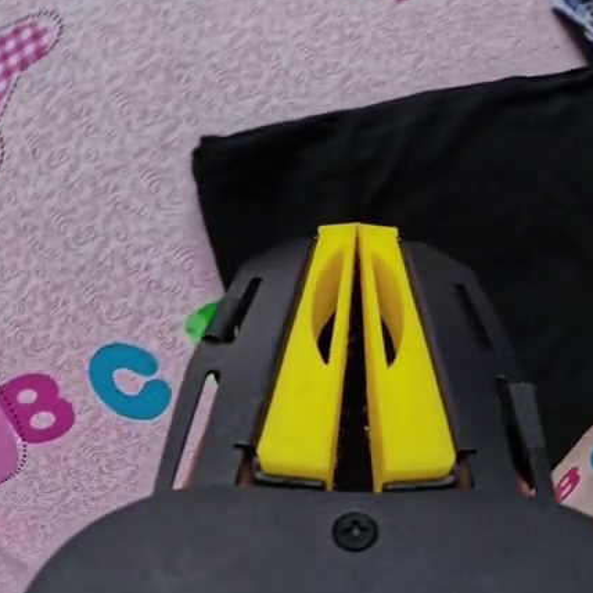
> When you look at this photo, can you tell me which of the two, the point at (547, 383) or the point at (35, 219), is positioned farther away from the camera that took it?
The point at (547, 383).
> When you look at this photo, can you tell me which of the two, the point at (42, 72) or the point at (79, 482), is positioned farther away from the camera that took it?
The point at (79, 482).
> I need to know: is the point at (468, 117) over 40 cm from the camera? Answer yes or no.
no
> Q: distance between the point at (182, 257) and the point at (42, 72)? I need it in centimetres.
They're about 15.2 cm apart.
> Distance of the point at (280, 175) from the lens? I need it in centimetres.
Roughly 21.3 cm from the viewpoint.
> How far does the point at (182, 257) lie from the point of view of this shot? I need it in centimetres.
Around 23.1 cm.
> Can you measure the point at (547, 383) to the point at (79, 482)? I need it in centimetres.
They're about 40.1 cm apart.
